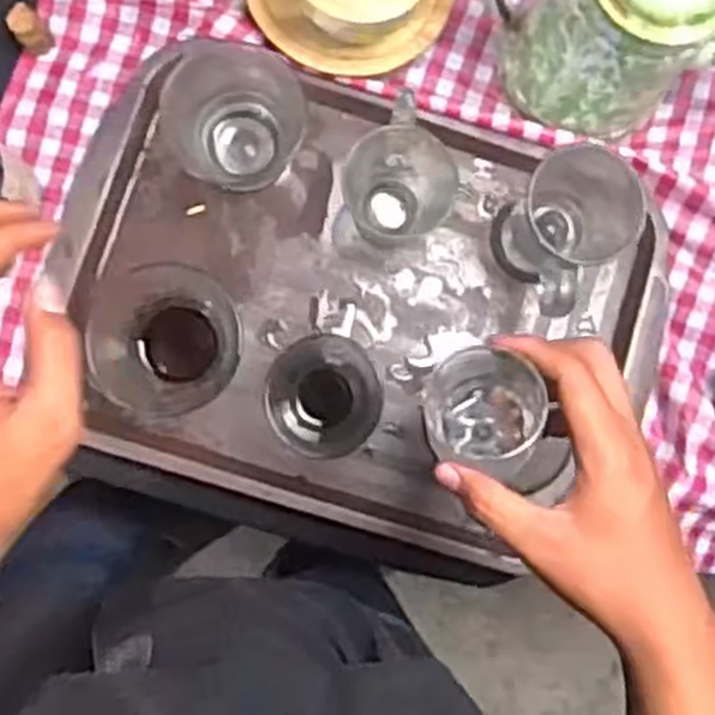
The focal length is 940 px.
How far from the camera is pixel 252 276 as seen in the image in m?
0.704

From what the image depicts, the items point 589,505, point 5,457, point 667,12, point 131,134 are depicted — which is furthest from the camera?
point 131,134

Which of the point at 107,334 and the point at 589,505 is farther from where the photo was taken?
the point at 107,334

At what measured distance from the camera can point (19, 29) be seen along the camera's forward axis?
655 millimetres

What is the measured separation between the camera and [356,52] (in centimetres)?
67.5

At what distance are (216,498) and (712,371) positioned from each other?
0.374 metres

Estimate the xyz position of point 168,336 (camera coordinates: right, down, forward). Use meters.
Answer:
(-0.137, -0.016, 0.695)

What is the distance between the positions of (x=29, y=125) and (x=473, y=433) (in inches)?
16.74

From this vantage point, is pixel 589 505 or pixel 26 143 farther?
pixel 26 143

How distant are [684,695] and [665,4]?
0.360 m

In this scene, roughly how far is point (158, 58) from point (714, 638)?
53.6 cm

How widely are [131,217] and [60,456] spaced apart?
34.8 cm

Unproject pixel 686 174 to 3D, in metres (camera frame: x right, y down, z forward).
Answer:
(0.252, -0.140, 0.701)

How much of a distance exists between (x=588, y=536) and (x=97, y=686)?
0.682ft

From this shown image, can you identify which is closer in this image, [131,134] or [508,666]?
[131,134]

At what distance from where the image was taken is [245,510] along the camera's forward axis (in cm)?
70.8

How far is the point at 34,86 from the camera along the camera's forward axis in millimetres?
699

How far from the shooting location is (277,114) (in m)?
0.663

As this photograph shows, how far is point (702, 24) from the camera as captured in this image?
1.707ft

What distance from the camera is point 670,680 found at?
0.413 m

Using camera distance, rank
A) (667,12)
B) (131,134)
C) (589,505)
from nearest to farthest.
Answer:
1. (589,505)
2. (667,12)
3. (131,134)

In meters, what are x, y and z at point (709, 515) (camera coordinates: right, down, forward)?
(0.259, 0.115, 0.696)

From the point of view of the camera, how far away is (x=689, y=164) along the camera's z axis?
703mm
